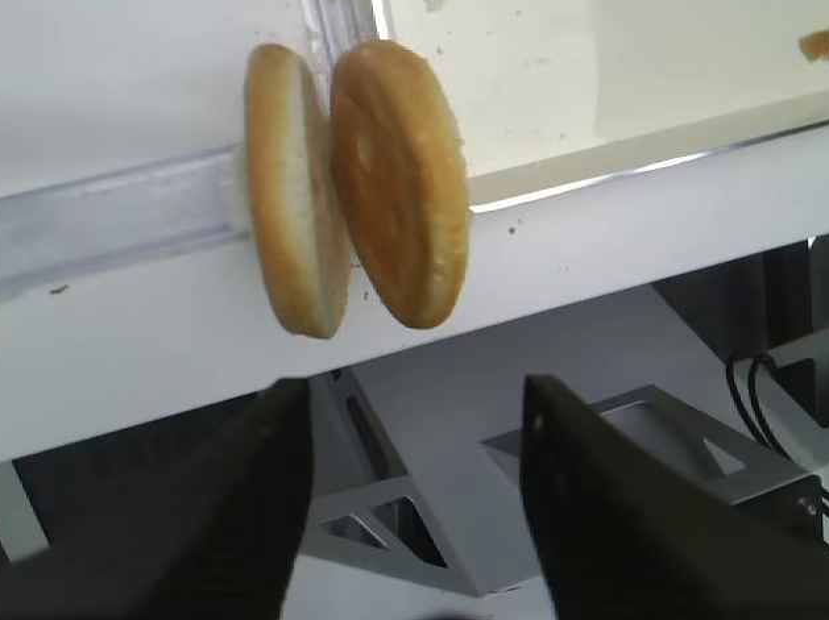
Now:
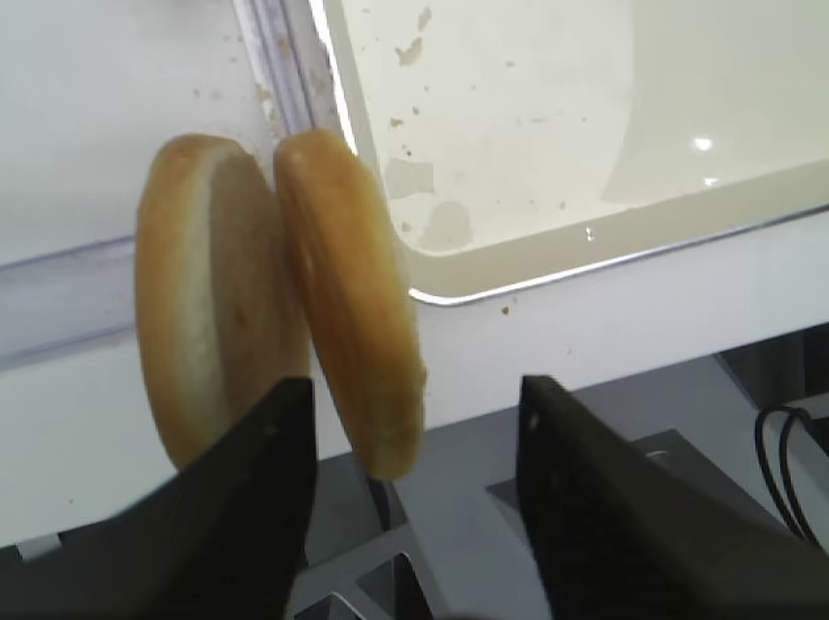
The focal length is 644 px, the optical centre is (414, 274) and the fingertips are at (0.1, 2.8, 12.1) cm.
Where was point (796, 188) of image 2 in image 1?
[753, 119]
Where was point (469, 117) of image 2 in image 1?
[484, 58]
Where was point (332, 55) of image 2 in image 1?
out of view
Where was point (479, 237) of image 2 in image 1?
[492, 163]
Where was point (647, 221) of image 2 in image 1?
[632, 148]
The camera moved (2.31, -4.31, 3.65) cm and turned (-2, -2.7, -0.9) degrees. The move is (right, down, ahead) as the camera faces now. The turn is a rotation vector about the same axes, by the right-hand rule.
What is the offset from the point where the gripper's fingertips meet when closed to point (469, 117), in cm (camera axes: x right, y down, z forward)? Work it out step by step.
In image 1: (484, 58)
Lens distortion: small
With the camera's turn undone = (484, 58) rotated by (2, 2.7, 0.9) degrees = (520, 33)
Shift in y = 33 - 117 = -84 px
Pixels from centre = 33 - 274 = -241 px
Depth = (focal length × move down - pixels from centre × move ahead) / shift = (644 × (-4.31) - (-241) × 3.65) / (-84) = (-2775.64 - (-879.65)) / (-84) = -1895.99 / (-84) = 22.6 cm
Right of the camera = (x - centre x) × depth / focal length = (469 - 414) × 22.6 / 644 = 1.9 cm
Down from the camera = (y - centre y) × depth / focal length = (117 - 274) × 22.6 / 644 = -5.5 cm
From the fingertips = (right, down, depth) - fingertips = (1.9, -5.5, 22.6) - (0.1, 2.8, 12.1) = (1.8, -8.3, 10.5) cm
Would the fingertips close on that exact spot? no
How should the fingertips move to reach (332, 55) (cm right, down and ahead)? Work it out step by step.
In image 1: out of view, so can't triangulate
Depth ≈ 18.9 cm
Right of the camera = (x - centre x) × depth / focal length = (332 - 414) × 18.9 / 644 = -2.4 cm
Down from the camera = (y - centre y) × depth / focal length = (55 - 274) × 18.9 / 644 = -6.4 cm
From the fingertips = (right, down, depth) - fingertips = (-2.4, -6.4, 18.9) - (0.1, 2.8, 12.1) = (-2.5, -9.2, 6.8) cm
Would the fingertips close on that exact spot? no
